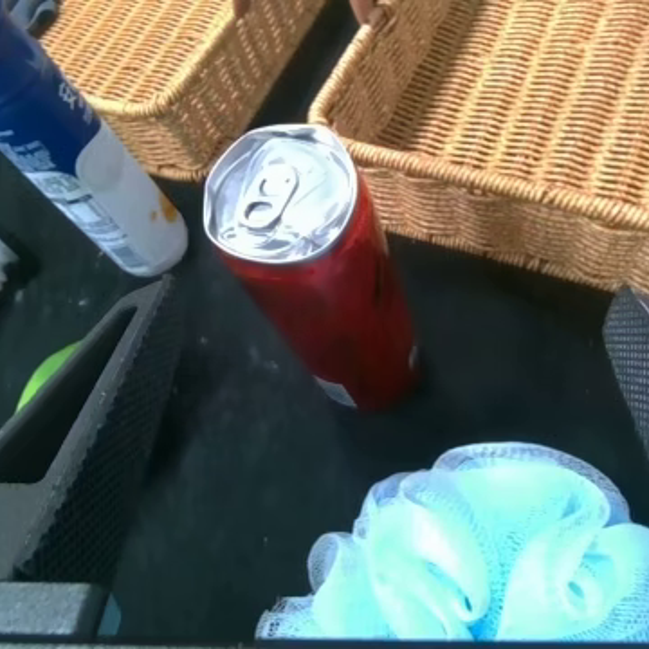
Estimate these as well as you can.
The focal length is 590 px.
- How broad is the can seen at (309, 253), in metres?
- 0.049 m
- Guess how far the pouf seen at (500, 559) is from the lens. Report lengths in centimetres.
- 16.8 cm
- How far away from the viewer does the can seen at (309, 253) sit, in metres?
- 0.178 m
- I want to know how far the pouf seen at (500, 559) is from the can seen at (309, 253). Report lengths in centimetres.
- 10.6 cm
